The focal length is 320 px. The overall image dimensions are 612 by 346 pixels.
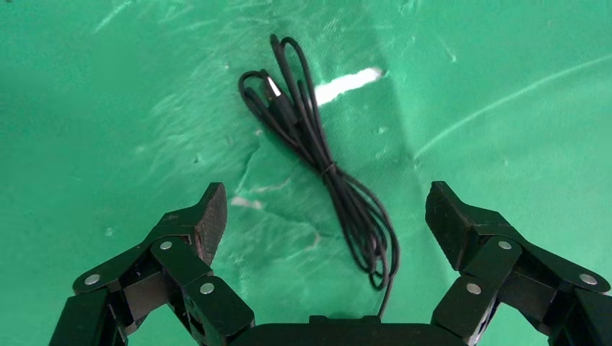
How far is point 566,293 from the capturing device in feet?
0.281

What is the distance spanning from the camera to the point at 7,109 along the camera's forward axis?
0.154m

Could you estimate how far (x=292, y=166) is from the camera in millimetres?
179

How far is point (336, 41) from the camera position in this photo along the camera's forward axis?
0.178 meters

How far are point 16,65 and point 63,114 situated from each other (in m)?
0.030

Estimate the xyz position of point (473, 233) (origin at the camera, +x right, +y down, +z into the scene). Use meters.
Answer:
(0.058, 0.020, 0.110)

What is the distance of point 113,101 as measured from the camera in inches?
6.34

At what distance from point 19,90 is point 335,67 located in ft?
0.529

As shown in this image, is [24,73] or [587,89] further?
[587,89]

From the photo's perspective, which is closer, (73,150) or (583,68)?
(73,150)

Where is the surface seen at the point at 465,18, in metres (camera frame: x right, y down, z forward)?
(0.096, -0.097, 0.191)

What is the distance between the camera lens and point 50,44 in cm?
15.5

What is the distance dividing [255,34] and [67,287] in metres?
0.167

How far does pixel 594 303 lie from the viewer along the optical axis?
7.8cm

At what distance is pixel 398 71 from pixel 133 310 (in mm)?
173

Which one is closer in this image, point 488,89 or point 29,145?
point 29,145

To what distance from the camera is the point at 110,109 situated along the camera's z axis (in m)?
0.161
